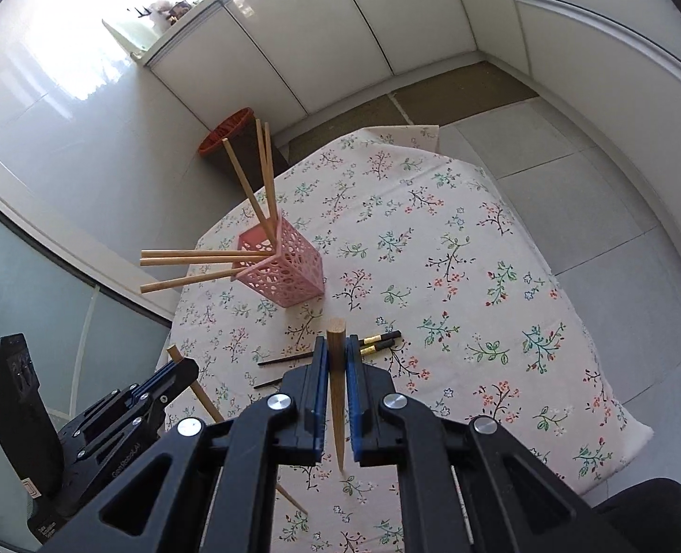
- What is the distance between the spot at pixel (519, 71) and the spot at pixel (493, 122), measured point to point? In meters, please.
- Approximately 0.291 meters.
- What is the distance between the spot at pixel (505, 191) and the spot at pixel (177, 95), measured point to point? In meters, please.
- Approximately 1.244 meters.
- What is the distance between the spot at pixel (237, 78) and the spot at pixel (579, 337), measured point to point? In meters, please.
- Approximately 1.262 meters.
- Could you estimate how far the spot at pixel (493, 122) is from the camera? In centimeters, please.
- 72.4 centimeters, roughly.
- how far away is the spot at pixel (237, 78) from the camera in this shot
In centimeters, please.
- I'd estimate 89.3 centimeters.
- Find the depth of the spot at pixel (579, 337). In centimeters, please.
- About 20.5 centimeters from the camera.
